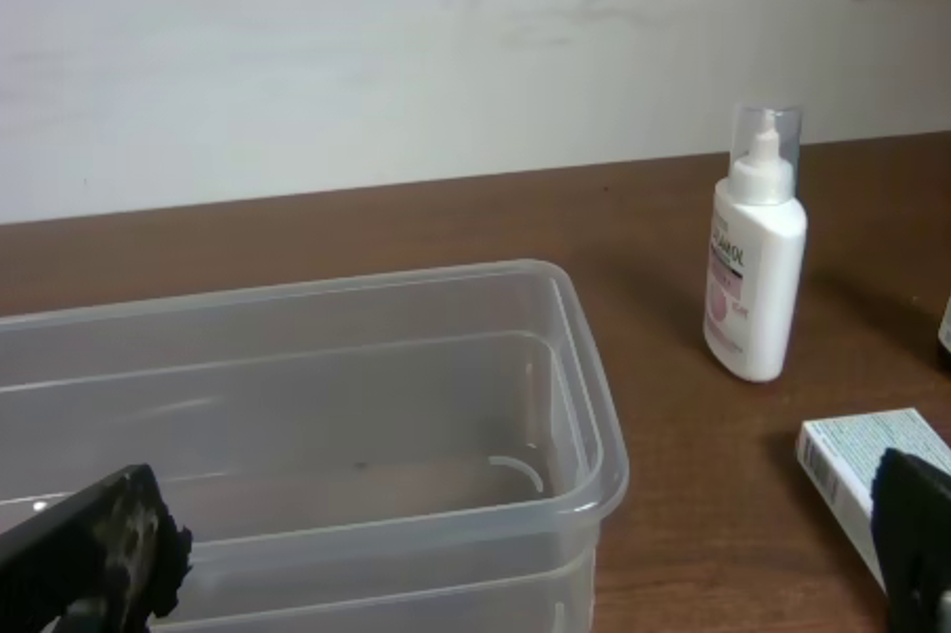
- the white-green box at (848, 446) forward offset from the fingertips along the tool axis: 15.0 centimeters.
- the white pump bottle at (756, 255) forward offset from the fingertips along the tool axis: 21.9 centimeters.
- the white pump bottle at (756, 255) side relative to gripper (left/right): Right.
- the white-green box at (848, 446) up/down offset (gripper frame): 11.8 centimeters down.
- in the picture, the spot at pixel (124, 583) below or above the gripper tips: Below.
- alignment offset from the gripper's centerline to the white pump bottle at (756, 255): 12.3 centimeters right, 6.3 centimeters down.
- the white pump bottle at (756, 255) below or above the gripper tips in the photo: Above.
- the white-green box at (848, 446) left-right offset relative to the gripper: 14.7 centimeters right.
